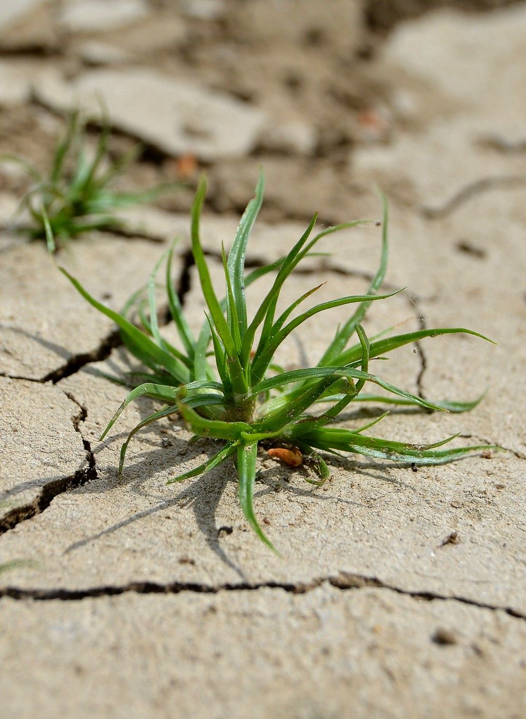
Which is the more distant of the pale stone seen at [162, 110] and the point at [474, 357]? pale stone seen at [162, 110]
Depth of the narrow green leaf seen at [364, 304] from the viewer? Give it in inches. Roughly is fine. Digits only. 9
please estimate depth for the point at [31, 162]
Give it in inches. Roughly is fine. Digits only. 12
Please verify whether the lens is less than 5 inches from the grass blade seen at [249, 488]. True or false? false
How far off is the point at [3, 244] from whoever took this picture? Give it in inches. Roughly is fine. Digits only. 10
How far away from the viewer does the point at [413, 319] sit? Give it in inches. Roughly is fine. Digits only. 10
